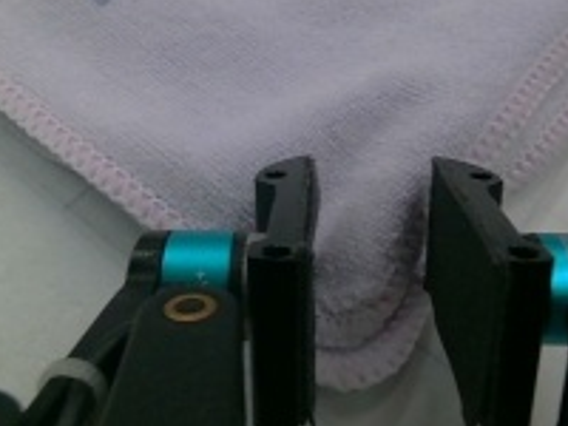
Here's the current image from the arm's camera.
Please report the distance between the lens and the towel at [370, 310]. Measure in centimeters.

about 9.4cm

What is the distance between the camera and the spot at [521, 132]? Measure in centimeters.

about 11.1cm

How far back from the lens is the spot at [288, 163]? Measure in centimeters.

about 9.5cm

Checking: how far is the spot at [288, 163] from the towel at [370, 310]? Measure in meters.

about 0.026m

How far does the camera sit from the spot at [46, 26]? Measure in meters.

about 0.126m

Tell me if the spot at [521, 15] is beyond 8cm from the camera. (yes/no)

yes

